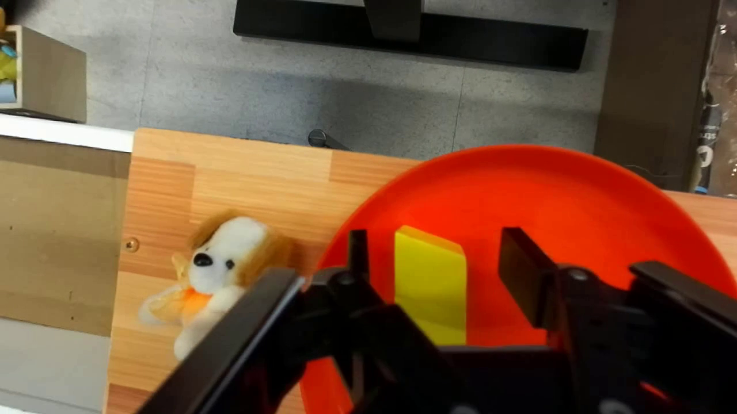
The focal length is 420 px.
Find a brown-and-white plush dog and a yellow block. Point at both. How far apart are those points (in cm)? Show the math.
Brown-and-white plush dog: pixel (219, 282), depth ≈ 18.3 cm
Yellow block: pixel (430, 282), depth ≈ 17.8 cm
Difference across the image ≈ 9.1 cm
Depth difference = 18.3 − 17.8 = 0.5 cm
Total distance = √(difference across the image² + depth difference²) = √(9.1² + 0.5²) = 9.1 cm
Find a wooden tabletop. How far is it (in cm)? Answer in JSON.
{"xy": [277, 183], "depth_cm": 21.3}
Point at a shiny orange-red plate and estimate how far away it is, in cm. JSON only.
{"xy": [582, 190], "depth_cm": 18.3}
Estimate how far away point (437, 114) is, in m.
0.755
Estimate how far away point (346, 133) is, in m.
0.774
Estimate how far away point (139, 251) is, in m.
0.223
